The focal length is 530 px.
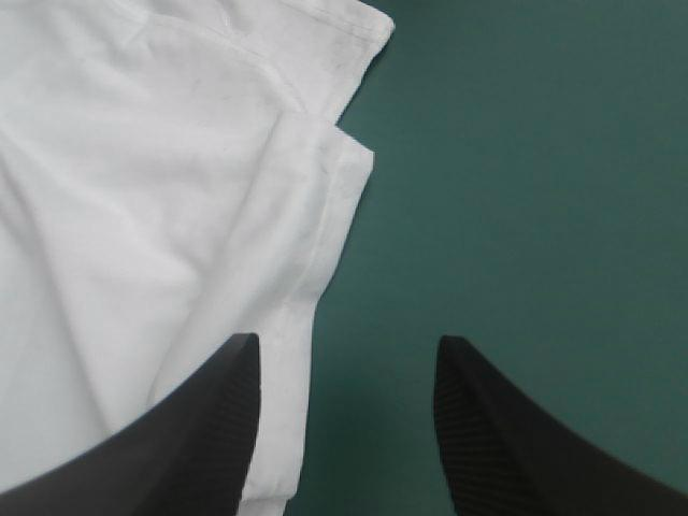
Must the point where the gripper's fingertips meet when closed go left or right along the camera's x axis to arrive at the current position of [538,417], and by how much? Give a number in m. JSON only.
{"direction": "right", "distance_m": 0.030}

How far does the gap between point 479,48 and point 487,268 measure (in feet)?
0.471

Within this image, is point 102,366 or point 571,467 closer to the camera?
point 571,467

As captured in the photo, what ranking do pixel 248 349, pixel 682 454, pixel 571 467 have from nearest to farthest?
pixel 571 467
pixel 248 349
pixel 682 454

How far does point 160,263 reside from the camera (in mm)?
292

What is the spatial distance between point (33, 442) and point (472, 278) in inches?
9.36

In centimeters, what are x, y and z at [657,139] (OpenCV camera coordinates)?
(18.7, -5.6, 31.9)

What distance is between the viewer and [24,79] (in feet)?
1.061

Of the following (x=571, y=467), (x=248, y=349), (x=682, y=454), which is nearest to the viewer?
(x=571, y=467)

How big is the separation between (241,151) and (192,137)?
0.030m

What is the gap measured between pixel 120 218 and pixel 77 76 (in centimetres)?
9.9

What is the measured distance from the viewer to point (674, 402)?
27.2 centimetres

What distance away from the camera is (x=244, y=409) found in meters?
0.104

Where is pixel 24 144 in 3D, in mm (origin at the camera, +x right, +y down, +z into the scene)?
(-184, -51, 310)

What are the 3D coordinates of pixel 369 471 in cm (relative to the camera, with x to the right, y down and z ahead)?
(1.3, 11.7, 26.3)

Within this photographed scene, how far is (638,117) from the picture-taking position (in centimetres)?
32.3

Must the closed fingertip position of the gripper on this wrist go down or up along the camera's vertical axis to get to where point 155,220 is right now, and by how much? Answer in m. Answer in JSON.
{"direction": "up", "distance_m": 0.039}

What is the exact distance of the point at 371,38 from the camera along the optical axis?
34.0 centimetres

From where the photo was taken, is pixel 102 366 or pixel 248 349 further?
pixel 102 366

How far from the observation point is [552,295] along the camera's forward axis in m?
0.290

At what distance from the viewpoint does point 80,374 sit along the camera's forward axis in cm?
27.3

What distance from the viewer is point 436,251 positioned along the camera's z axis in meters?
0.297

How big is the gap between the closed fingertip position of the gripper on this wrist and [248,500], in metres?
0.166

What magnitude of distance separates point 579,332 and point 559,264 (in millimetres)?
37

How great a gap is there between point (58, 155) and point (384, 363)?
0.219m

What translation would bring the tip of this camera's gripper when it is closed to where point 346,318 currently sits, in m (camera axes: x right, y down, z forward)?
(0.001, 0.014, 0.162)
